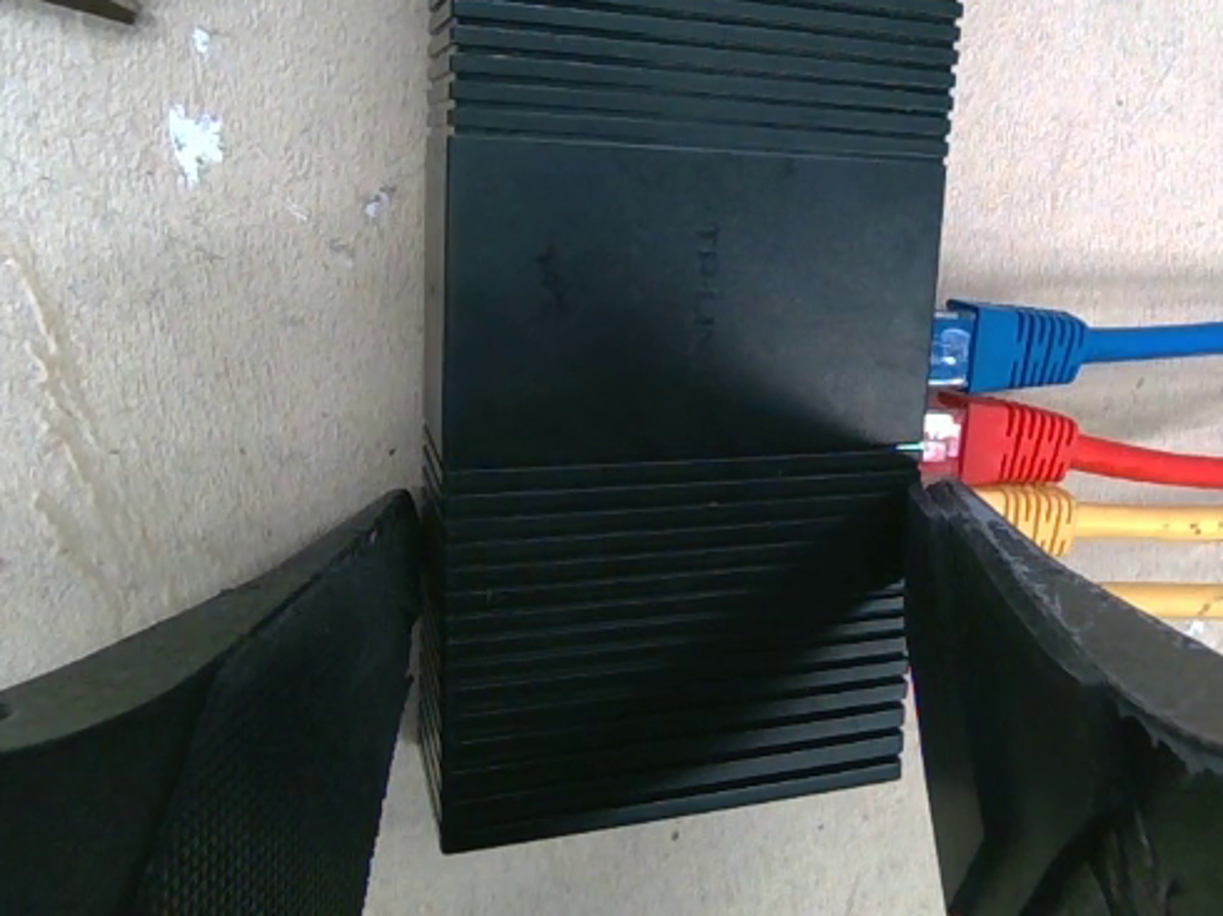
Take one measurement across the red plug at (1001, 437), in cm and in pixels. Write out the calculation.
Actual size ≈ 1.3 cm
Edges: (995, 483), (1007, 399)
Size in the image = √((1007 − 995)² + (483 − 399)²) = 85 px
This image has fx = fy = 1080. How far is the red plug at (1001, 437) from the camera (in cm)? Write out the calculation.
Distance = focal length × actual size ÷ size in the image = 1080 × 1.3 ÷ 85 = 16.5 cm
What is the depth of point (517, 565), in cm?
12.9
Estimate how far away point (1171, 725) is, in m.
0.071
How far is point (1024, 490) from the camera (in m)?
0.172
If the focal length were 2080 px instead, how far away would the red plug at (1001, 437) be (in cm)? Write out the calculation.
Distance = focal length × actual size ÷ size in the image = 2080 × 1.3 ÷ 85 = 31.8 cm
